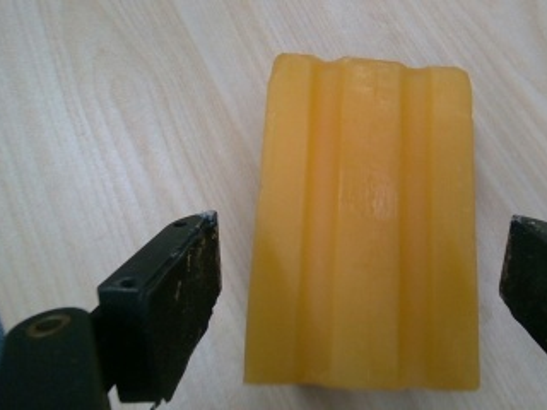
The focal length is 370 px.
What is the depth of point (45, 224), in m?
0.143
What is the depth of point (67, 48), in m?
0.156
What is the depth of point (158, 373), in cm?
6.6
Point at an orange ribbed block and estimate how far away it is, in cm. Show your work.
Pixel: (363, 313)
Edge pixels: (360, 386), (378, 62)
Size in the image = √((378 − 360)² + (386 − 62)²) = 324 px
True size ≈ 10.6 cm
Depth = focal length × true size ÷ size in the image = 370 × 10.6 ÷ 324 = 12.1 cm
